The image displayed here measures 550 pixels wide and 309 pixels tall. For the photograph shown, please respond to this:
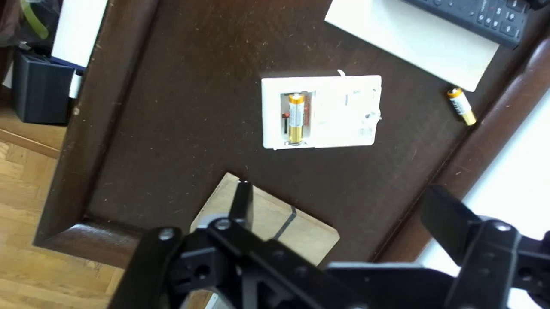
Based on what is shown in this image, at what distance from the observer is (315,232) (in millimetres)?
413

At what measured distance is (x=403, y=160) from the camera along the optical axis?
39.3 cm

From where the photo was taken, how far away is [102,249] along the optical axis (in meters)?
0.351

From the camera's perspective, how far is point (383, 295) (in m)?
0.084

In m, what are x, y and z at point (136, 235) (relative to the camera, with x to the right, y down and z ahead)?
(-0.167, 0.094, 0.372)

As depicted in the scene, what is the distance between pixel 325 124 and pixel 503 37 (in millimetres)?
197

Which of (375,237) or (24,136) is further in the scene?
(375,237)

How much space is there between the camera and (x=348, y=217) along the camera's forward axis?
41.4 cm

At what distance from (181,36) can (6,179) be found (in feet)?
3.319

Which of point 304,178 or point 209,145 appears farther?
point 304,178

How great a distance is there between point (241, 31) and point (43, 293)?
1346mm

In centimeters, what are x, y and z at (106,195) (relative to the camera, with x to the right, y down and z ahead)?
(-19.1, 4.4, 35.1)

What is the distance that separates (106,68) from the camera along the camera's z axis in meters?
0.278

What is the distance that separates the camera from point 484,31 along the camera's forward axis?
31.2 cm

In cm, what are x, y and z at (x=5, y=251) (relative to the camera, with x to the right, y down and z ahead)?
(-92.1, 32.4, 106.8)

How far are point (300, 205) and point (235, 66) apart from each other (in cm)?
18.5

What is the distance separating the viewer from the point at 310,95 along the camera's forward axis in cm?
31.4

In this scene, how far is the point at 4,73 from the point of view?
378 mm

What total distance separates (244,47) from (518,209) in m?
0.402

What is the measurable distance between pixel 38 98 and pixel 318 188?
350 millimetres

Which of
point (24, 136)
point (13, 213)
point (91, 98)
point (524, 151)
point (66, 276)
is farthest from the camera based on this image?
point (66, 276)

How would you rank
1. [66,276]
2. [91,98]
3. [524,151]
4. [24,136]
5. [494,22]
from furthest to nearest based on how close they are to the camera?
1. [66,276]
2. [524,151]
3. [24,136]
4. [494,22]
5. [91,98]
